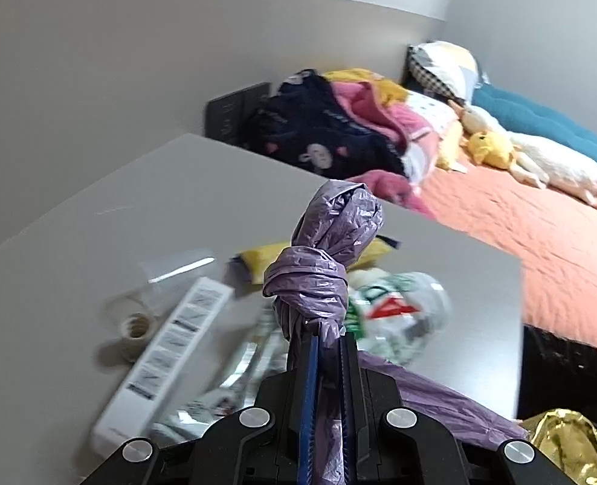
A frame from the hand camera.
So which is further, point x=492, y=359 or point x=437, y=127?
point x=437, y=127

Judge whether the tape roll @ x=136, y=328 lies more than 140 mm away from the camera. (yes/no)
yes

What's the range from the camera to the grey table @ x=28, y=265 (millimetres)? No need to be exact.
294

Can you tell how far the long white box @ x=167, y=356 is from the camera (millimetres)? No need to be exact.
220

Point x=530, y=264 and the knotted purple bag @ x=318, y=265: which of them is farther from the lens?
point x=530, y=264

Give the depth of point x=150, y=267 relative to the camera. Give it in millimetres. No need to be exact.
316

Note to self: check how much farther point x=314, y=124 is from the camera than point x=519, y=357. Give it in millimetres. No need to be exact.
325

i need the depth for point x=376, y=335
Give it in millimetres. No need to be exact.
248

